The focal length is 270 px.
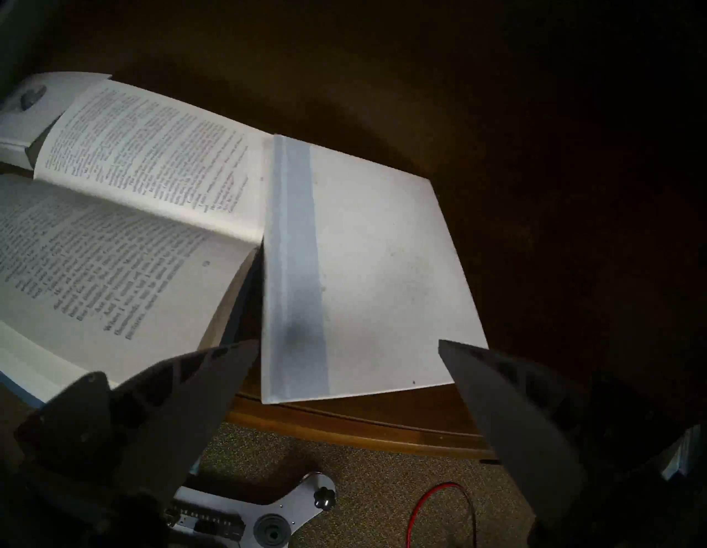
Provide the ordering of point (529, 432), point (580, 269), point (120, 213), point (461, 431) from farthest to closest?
point (580, 269) → point (461, 431) → point (120, 213) → point (529, 432)

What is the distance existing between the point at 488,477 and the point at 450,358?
4.039ft

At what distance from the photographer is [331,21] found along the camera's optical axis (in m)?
0.208

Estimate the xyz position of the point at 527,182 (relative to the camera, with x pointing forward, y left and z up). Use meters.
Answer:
(0.307, -0.221, 0.111)

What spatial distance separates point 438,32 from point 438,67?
0.033 m

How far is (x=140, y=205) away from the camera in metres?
0.193

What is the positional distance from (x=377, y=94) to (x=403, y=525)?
45.36 inches

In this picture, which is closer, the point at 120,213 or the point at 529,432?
the point at 529,432

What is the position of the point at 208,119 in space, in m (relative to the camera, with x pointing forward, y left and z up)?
(0.254, 0.144, 0.157)

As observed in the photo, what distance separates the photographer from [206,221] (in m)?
0.204

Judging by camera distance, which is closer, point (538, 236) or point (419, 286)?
point (419, 286)

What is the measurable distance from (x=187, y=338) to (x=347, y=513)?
3.093 ft

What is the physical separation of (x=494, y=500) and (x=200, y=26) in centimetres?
150.2

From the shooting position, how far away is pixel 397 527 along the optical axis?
2.451 feet

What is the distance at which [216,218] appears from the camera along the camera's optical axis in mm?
206

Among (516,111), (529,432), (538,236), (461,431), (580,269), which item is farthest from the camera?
(538,236)

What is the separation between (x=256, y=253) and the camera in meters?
0.209

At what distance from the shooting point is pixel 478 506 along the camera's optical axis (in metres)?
0.842

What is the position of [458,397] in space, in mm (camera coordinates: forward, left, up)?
(224, -96, -111)

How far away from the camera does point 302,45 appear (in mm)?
230

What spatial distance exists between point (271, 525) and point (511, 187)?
91.5 centimetres

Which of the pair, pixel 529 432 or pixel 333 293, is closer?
pixel 529 432

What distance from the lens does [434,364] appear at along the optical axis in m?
0.204
